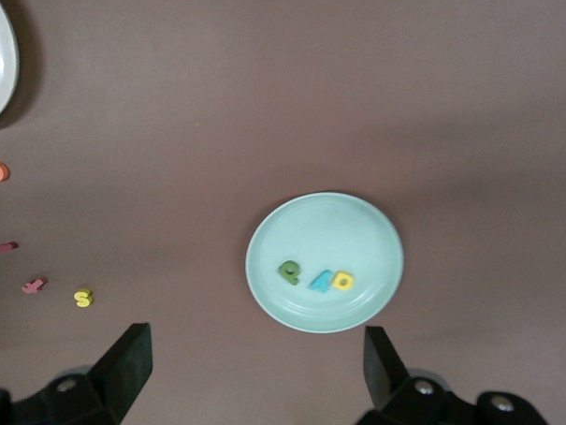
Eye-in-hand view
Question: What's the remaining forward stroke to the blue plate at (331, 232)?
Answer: Approximately 30.3cm.

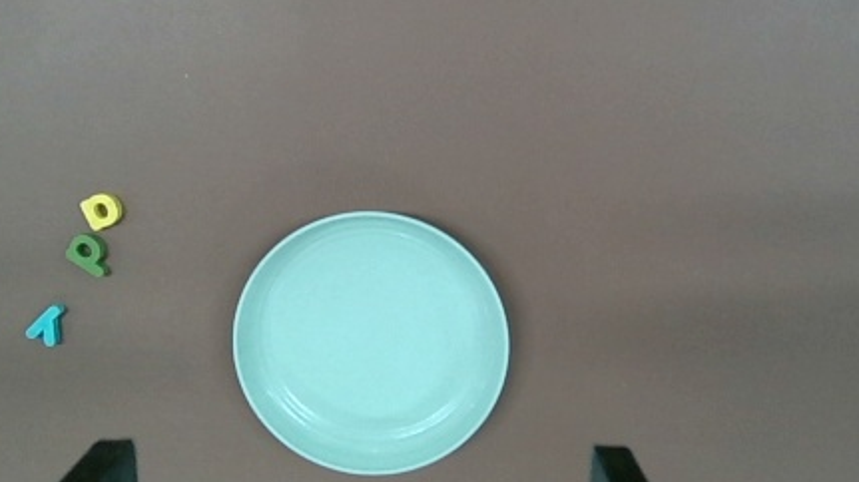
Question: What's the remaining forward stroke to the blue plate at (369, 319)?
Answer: Approximately 39.9cm.

